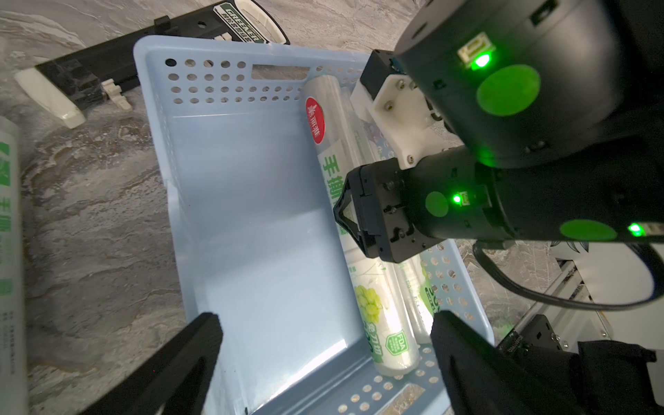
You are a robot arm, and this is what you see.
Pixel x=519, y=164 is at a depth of nine centimetres.
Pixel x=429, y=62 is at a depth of eight centimetres.
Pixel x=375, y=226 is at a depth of sixteen centimetres.
